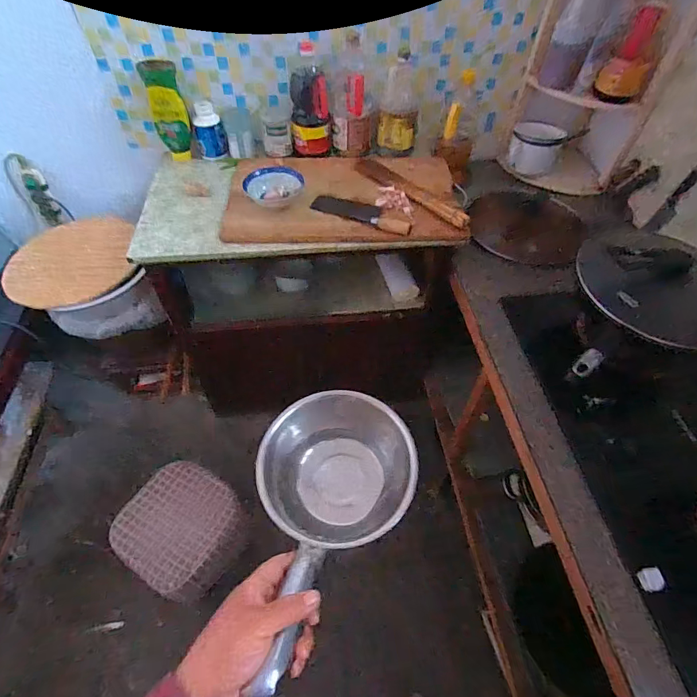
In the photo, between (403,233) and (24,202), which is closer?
(403,233)

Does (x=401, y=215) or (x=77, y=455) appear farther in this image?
(x=77, y=455)

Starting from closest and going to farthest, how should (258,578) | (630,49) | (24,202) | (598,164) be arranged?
(258,578)
(630,49)
(598,164)
(24,202)

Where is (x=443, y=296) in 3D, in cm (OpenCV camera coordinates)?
(28.4, -15.5, 123.1)

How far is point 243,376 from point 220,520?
0.437 metres

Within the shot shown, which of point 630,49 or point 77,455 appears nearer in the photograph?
point 630,49

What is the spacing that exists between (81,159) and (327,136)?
2.630ft

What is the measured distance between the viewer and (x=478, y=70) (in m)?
1.127

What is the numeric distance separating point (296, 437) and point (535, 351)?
65.1cm

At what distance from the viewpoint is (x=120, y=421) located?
4.705ft

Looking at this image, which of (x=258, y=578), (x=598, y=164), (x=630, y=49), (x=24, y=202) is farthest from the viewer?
(x=24, y=202)

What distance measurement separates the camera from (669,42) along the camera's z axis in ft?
2.992

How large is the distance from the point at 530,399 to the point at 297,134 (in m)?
0.919

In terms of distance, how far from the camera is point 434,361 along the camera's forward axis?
1.288 m

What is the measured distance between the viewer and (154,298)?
1.093 meters

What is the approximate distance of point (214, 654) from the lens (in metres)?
0.326

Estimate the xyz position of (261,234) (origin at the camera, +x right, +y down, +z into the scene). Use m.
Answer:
(-0.202, -0.264, 0.955)

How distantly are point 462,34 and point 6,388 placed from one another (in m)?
1.529

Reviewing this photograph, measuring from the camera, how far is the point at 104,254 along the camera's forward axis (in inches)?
47.41

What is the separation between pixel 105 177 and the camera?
135.8 centimetres

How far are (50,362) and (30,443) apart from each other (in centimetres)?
24.0

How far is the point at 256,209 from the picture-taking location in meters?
1.011

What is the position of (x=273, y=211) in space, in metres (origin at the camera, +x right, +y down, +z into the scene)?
(-0.183, -0.336, 1.007)
